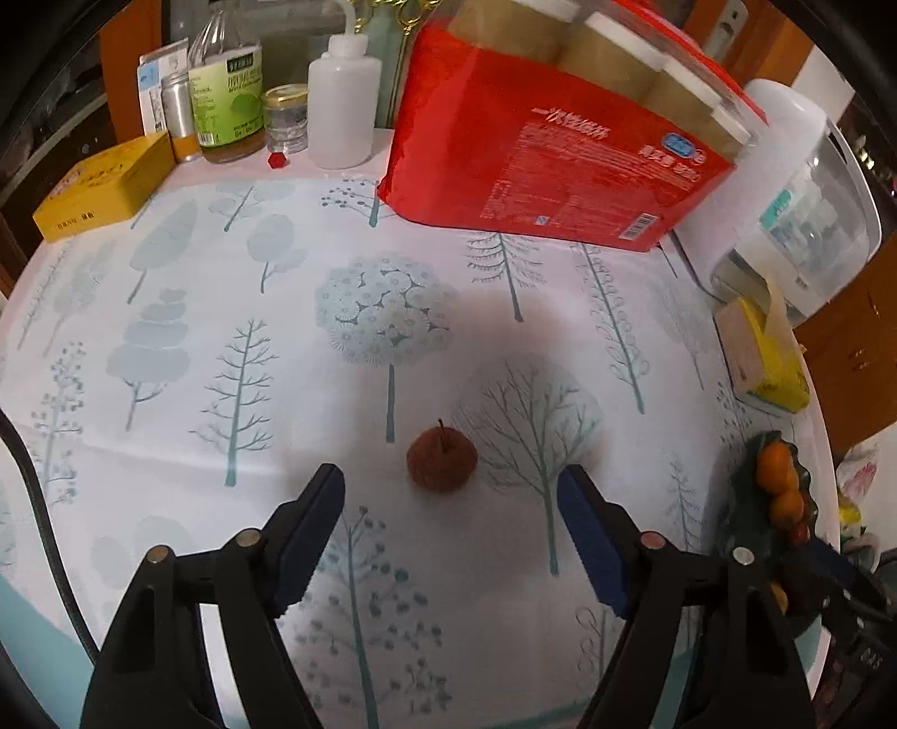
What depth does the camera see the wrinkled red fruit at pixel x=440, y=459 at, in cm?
14.5 centimetres
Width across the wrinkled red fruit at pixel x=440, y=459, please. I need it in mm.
29 millimetres
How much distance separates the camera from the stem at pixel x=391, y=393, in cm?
18.0 centimetres
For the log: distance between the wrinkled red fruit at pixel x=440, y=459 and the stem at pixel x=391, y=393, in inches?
2.0 inches
